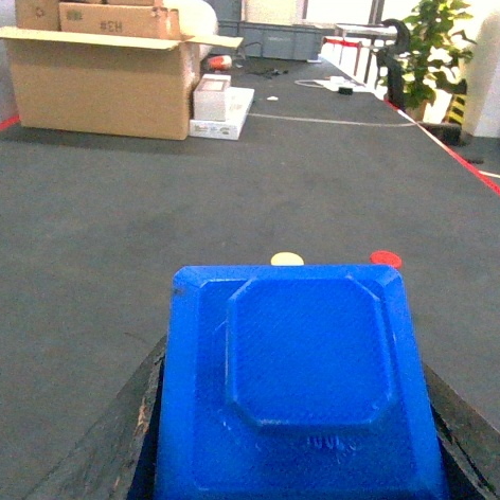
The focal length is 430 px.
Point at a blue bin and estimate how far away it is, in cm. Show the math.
Location: (295, 396)
Edge pixels: (163, 382), (424, 382)
Apparent size = 424 - 163 = 261 px
True size: about 4.3 cm
Depth = focal length * true size / apparent size = 430 * 4.3 / 261 = 7.1 cm
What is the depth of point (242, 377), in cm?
6.8
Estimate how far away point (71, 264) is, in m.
0.640
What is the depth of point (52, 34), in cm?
103.9
